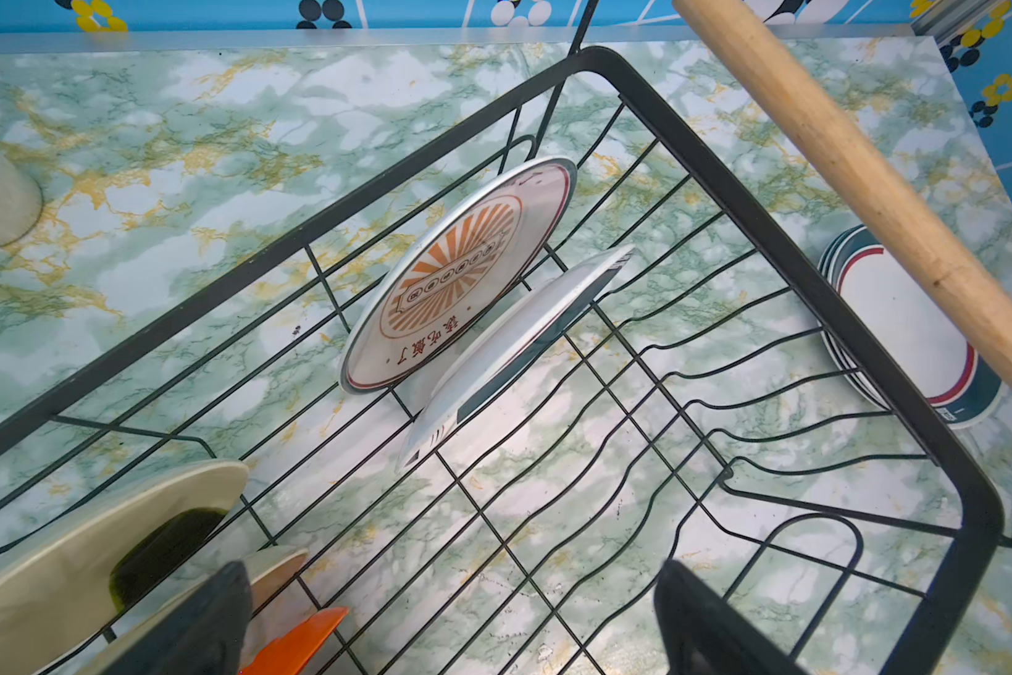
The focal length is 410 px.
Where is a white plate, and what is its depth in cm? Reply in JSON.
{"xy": [464, 264], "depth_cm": 25.7}
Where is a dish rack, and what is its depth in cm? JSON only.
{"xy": [554, 639], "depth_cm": 30.1}
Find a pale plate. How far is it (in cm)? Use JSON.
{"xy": [36, 603], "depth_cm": 16.7}
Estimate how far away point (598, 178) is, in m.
0.40
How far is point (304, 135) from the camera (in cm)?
36.3
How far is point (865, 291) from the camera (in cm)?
39.9
